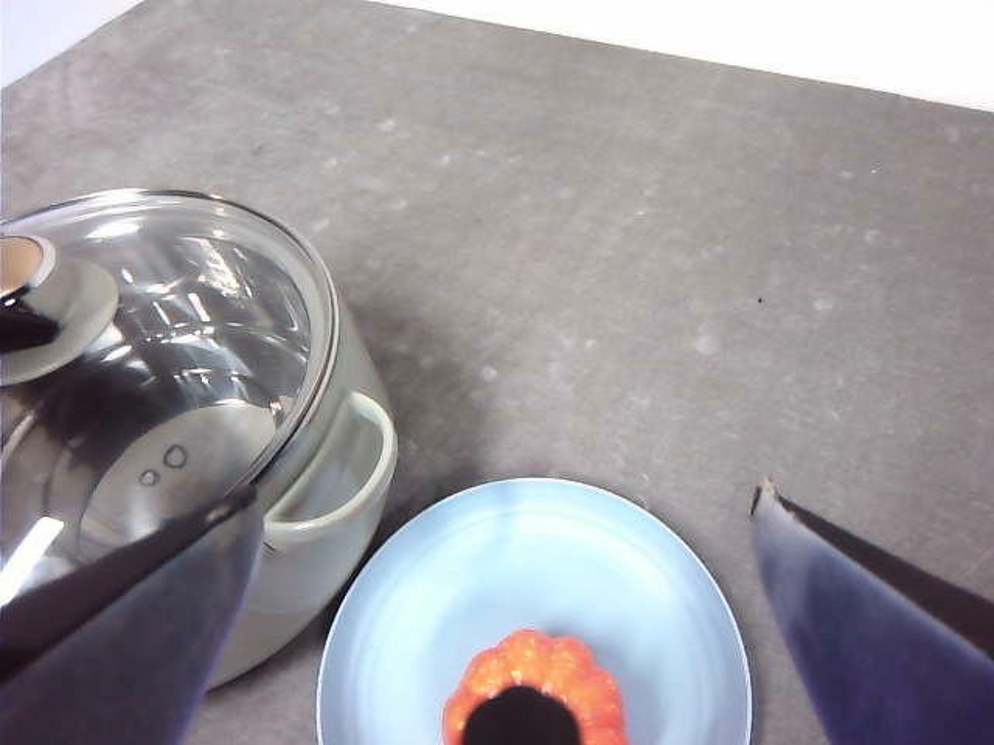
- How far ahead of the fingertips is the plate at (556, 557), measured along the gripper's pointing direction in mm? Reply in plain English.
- The plate is 202 mm ahead.
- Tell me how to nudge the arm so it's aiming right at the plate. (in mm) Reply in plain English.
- Go 26 mm to the right and 160 mm down.
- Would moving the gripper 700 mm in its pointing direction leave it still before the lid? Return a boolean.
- False
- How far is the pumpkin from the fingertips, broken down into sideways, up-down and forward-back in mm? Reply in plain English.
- You'd move 20 mm to the right, 151 mm down and 115 mm forward.
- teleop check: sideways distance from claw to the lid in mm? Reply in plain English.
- For the lid: 200 mm to the left.
